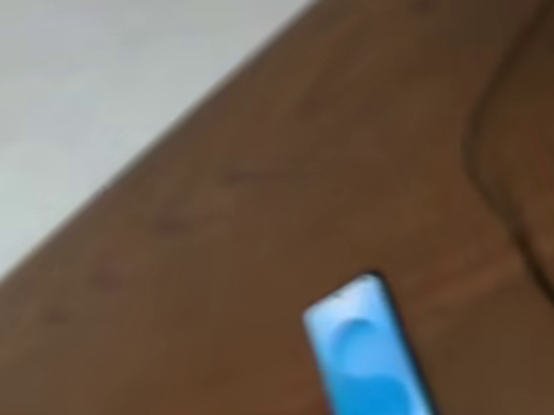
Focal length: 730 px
depth at the surface at (450, 333) = 20.4in.
depth reading for the surface at (331, 257) = 23.6in.
distance the surface at (412, 27) to the surface at (331, 257) = 8.1in.
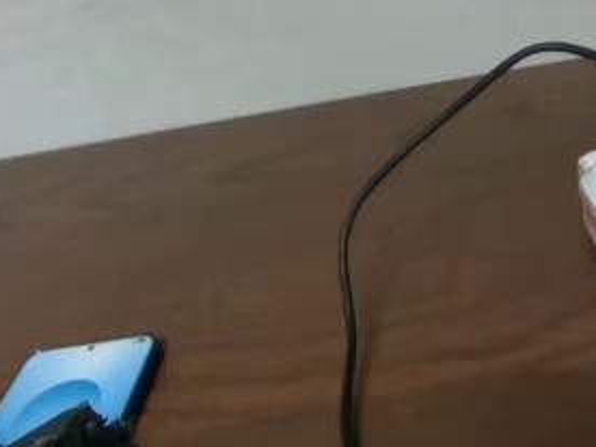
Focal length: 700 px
depth at the surface at (387, 370) = 13.0in.
depth reading for the surface at (195, 98) = 24.2in.
distance the surface at (560, 424) to the surface at (387, 370) = 3.3in.
